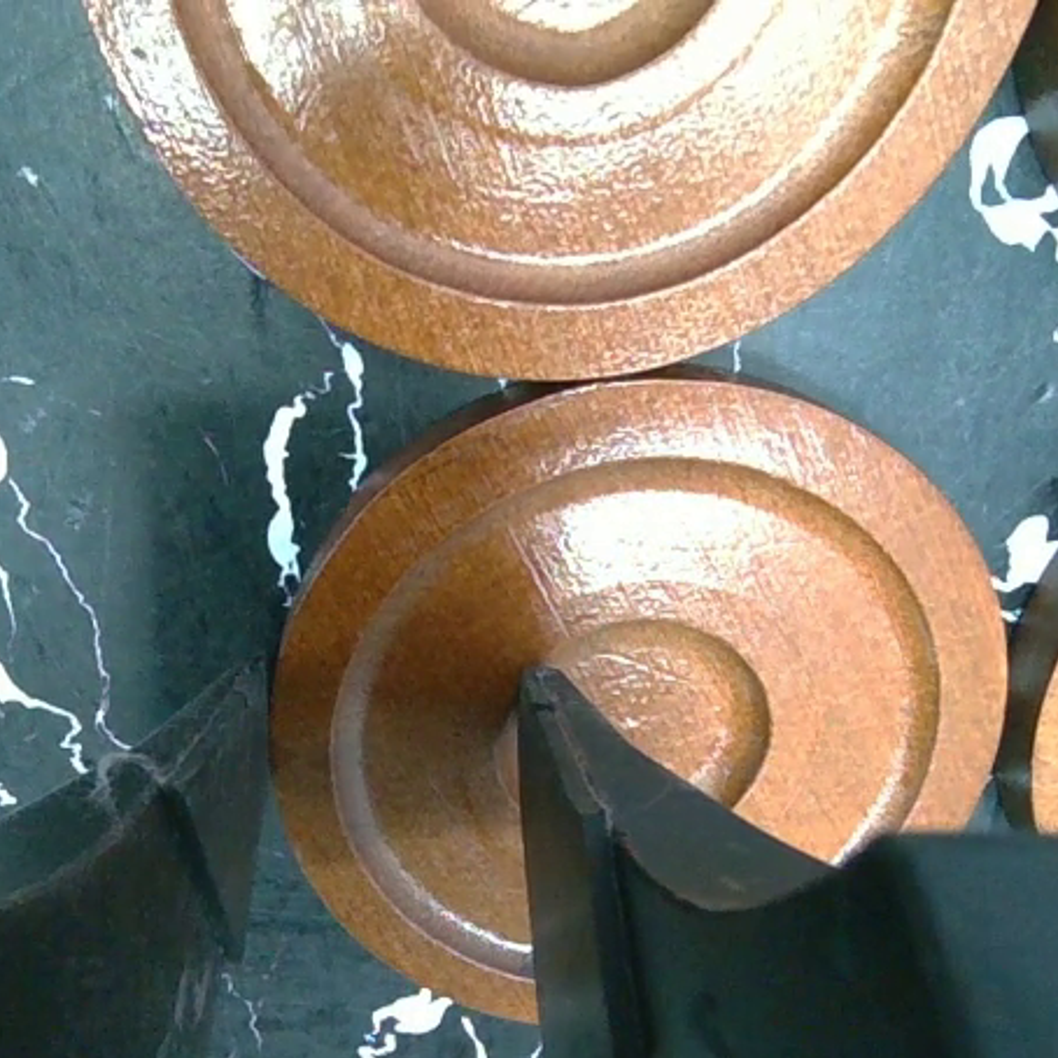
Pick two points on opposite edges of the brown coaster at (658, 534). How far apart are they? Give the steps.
Physical size: about 10.4 cm
Edges: (282, 815), (952, 513)
Apparent size = sqrt((952 - 282)^2 + (815 - 513)^2) = 735 px
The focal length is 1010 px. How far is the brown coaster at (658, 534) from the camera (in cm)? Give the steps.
Depth = focal length * physical size / apparent size = 1010 * 10.4 / 735 = 14.3 cm
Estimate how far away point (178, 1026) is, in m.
0.089
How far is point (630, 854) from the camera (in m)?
0.077
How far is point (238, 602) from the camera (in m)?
0.149
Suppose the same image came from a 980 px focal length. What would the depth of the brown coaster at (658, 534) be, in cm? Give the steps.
Depth = focal length * physical size / apparent size = 980 * 10.4 / 735 = 13.9 cm
